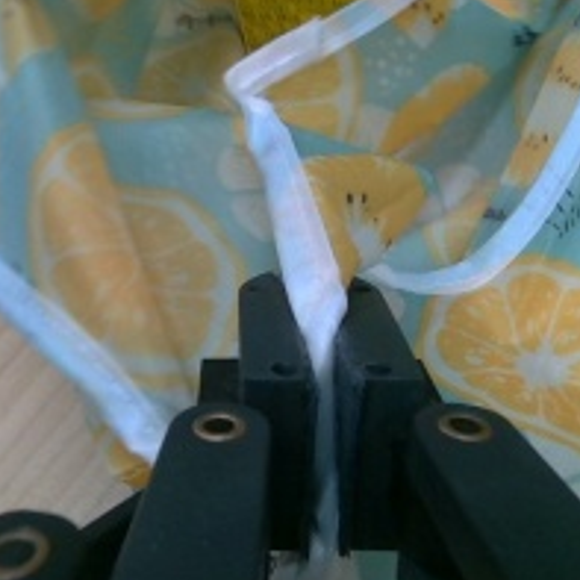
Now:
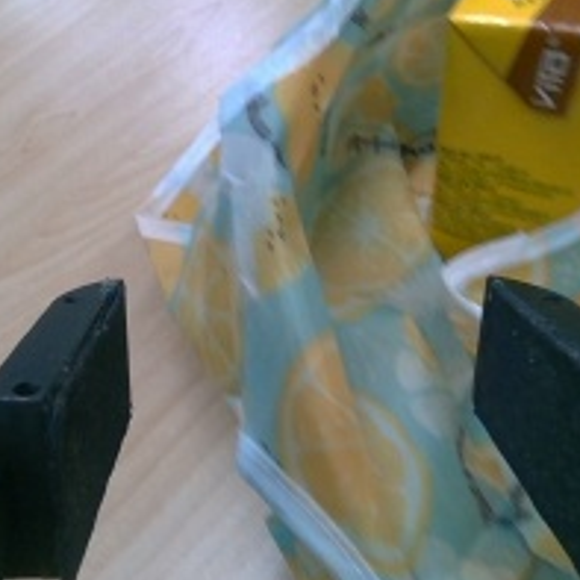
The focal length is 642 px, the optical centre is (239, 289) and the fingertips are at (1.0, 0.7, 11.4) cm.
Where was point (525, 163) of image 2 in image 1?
out of view
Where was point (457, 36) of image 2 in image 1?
out of view
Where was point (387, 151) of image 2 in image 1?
[221, 24]
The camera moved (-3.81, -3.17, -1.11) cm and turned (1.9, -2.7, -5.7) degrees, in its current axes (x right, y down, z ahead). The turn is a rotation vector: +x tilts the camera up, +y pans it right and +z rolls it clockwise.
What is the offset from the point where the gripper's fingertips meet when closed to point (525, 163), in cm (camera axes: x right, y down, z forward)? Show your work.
In image 1: out of view, so can't triangulate
Depth by eye ≈ 15.3 cm
Right of the camera = (x - centre x) · depth / focal length = (525 - 239) · 15.3 / 642 = 6.8 cm
Down from the camera = (y - centre y) · depth / focal length = (163 - 289) · 15.3 / 642 = -3.0 cm
Offset = (right, down, depth) - fingertips = (6.8, -3.0, 15.3) - (1.0, 0.7, 11.4) = (5.8, -3.7, 3.9) cm
Is that point where the fingertips would close? no
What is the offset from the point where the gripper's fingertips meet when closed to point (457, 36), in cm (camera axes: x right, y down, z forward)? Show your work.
In image 1: out of view, so can't triangulate
Depth by eye ≈ 13.5 cm
Right of the camera = (x - centre x) · depth / focal length = (457 - 239) · 13.5 / 642 = 4.6 cm
Down from the camera = (y - centre y) · depth / focal length = (36 - 289) · 13.5 / 642 = -5.3 cm
Offset = (right, down, depth) - fingertips = (4.6, -5.3, 13.5) - (1.0, 0.7, 11.4) = (3.6, -6.0, 2.1) cm
Is that point where the fingertips would close? no
